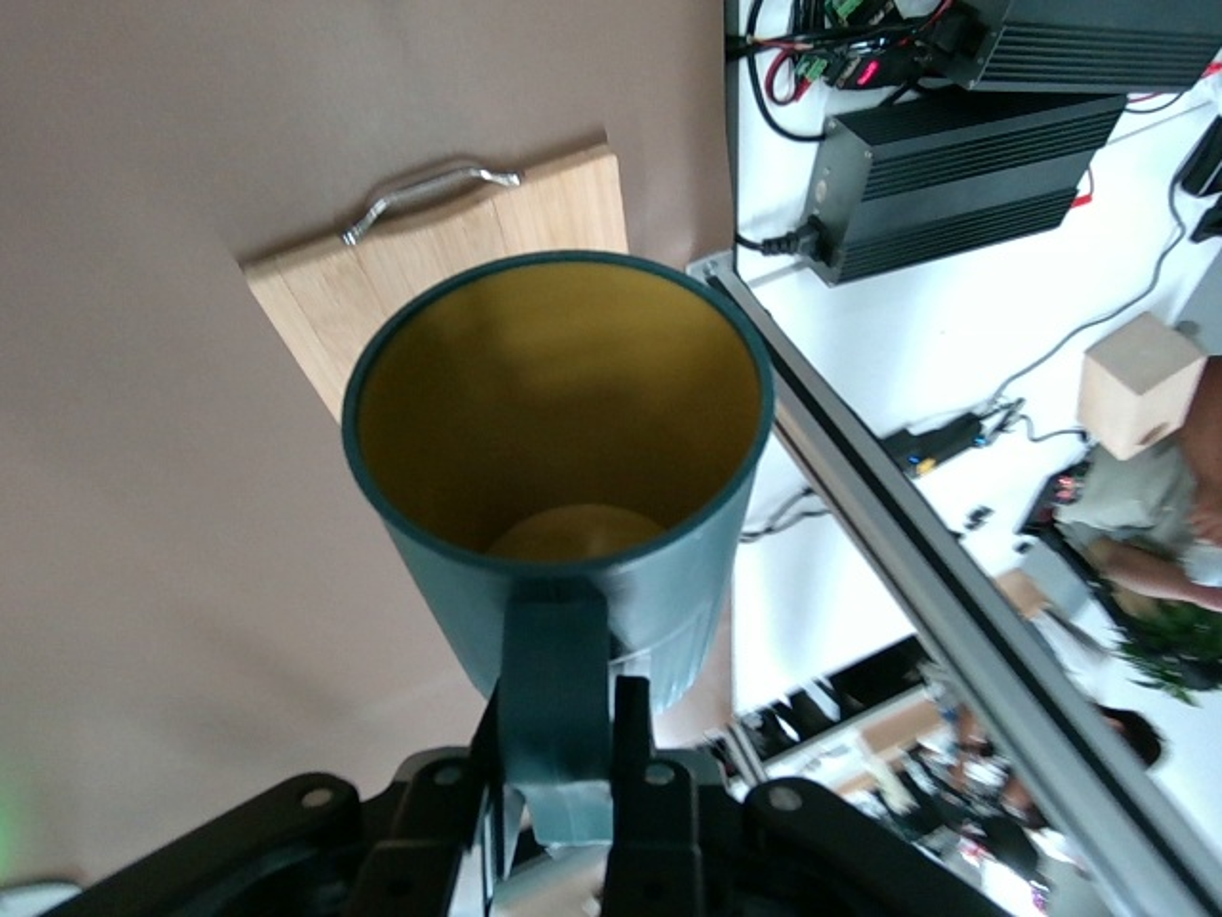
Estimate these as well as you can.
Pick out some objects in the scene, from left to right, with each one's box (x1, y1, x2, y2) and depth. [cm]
1. wooden board with handle: [244, 147, 626, 418]; 46.3 cm
2. black power supply box: [806, 90, 1127, 285]; 55.2 cm
3. black power supply box: [936, 0, 1222, 94]; 52.2 cm
4. wooden cube: [1079, 313, 1205, 460]; 94.5 cm

